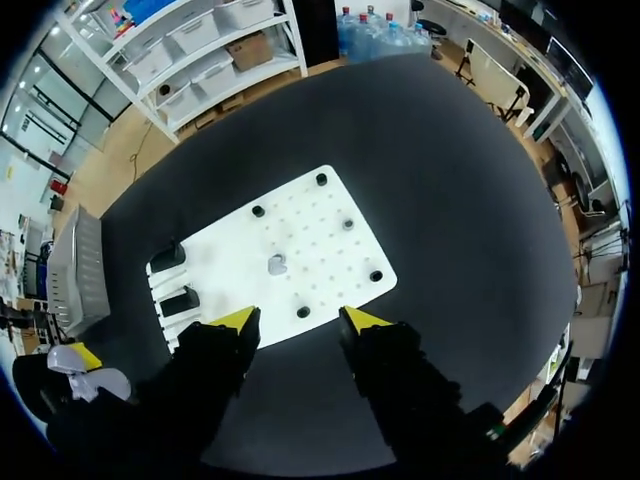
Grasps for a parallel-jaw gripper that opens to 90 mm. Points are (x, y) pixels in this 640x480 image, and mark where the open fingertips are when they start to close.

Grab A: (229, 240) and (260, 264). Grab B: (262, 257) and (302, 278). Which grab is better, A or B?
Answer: B

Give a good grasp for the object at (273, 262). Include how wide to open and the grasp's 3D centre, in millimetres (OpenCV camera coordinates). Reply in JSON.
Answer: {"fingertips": [[265, 277], [294, 255]], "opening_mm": 37, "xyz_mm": [-27, 34, 212]}

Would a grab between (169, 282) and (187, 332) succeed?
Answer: Yes

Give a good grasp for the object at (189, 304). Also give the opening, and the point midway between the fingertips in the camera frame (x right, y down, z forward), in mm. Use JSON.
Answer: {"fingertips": [[180, 286], [191, 319]], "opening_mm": 43, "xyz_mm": [-147, 85, 217]}

